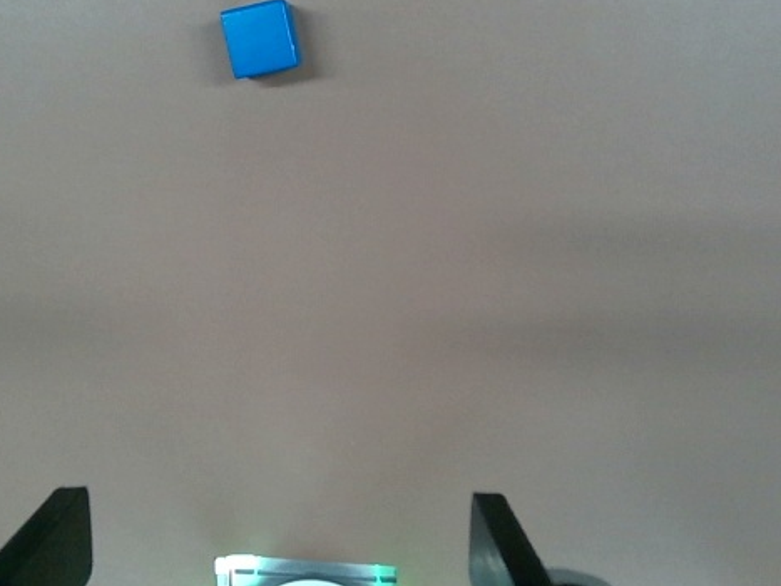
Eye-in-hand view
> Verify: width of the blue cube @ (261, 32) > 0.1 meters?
no
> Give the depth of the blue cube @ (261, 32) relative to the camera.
approx. 47.7 centimeters
